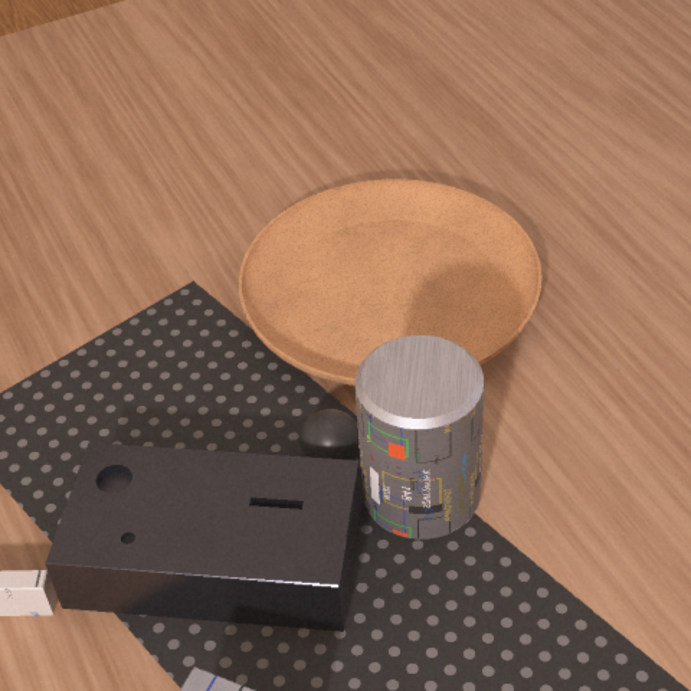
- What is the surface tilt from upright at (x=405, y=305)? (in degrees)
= 90
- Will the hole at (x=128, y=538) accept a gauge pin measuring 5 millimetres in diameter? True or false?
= True
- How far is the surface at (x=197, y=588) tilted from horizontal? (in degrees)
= 90
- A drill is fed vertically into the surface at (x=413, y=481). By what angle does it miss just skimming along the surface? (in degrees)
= 0
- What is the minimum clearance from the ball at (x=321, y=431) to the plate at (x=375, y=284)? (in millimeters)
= 32
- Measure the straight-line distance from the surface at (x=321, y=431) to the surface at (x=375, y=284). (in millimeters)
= 178
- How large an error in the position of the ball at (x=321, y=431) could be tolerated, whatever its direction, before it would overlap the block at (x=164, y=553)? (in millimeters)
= 17
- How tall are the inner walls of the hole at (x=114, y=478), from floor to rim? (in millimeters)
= 7
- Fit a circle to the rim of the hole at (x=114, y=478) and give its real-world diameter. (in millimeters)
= 22
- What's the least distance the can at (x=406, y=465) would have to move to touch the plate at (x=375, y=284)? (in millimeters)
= 41
